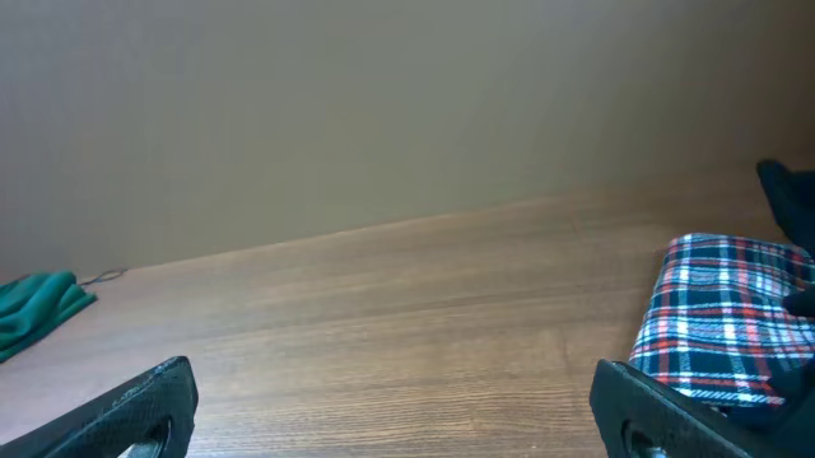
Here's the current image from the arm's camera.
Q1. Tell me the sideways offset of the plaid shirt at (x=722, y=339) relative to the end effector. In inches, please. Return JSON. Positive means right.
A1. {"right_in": 8.3}

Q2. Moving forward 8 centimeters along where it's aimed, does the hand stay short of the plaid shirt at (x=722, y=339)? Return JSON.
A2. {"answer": true}

